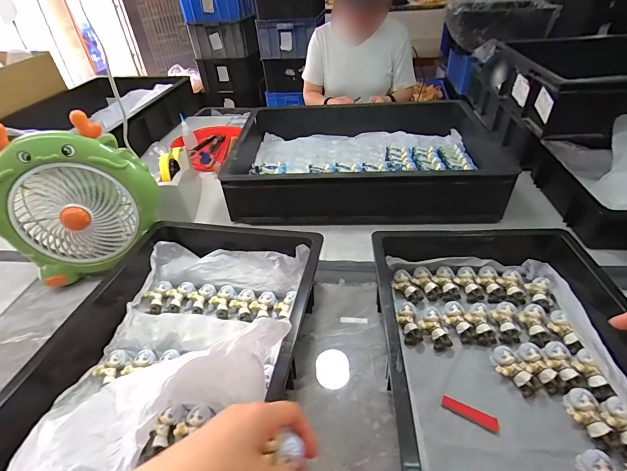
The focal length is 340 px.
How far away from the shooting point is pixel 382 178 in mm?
690

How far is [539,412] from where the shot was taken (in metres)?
0.405

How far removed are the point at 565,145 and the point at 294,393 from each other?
68.4cm

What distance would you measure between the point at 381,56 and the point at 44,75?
1132 millimetres

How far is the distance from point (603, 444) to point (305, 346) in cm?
35.9

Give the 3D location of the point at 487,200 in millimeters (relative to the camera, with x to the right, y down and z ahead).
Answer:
(325, -65, 636)

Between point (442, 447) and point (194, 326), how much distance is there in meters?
0.354

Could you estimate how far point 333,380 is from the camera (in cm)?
112.3

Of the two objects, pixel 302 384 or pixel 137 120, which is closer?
pixel 302 384

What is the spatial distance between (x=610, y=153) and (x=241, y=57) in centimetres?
202.7

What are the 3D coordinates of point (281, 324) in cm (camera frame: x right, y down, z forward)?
(-3.4, 9.5, 36.4)

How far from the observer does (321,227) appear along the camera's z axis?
71.2 cm

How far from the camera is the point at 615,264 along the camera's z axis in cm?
55.6

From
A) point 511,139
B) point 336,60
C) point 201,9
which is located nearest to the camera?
point 511,139

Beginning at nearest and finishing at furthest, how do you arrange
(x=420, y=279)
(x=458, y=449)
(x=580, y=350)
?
(x=458, y=449), (x=580, y=350), (x=420, y=279)

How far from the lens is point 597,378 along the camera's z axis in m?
0.403

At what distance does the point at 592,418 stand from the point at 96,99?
1.634 meters

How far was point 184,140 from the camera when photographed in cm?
102.1

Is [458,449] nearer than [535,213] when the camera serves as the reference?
Yes

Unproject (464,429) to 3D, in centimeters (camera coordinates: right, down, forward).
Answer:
(17.6, 22.5, 39.7)

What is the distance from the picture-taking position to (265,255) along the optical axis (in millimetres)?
571

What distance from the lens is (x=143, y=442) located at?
30.7 centimetres
